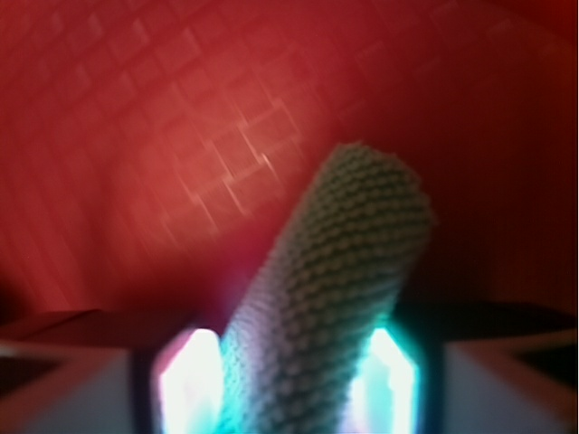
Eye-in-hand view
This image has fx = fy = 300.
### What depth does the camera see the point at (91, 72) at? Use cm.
6.7

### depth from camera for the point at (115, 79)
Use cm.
6.7

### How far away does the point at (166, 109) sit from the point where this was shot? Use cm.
6.7

